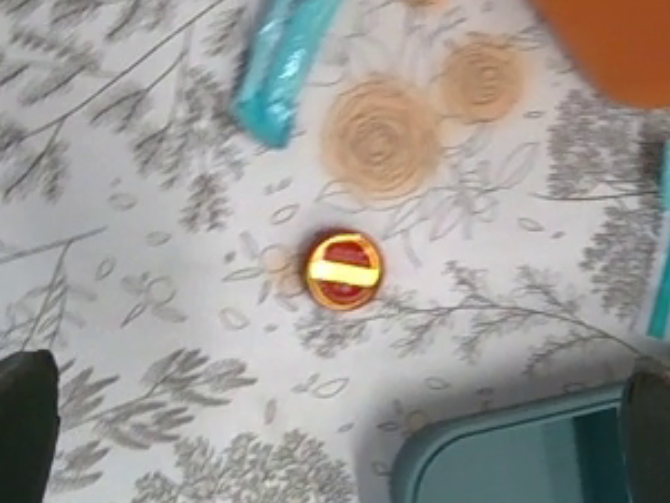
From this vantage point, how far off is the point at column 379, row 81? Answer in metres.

roughly 0.310 m

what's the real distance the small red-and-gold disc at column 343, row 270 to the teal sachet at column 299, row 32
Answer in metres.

roughly 0.075 m

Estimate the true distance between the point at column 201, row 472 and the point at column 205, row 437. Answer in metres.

roughly 0.011 m

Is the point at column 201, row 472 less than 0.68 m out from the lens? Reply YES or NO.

YES

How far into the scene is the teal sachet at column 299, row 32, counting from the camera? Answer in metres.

roughly 0.294 m

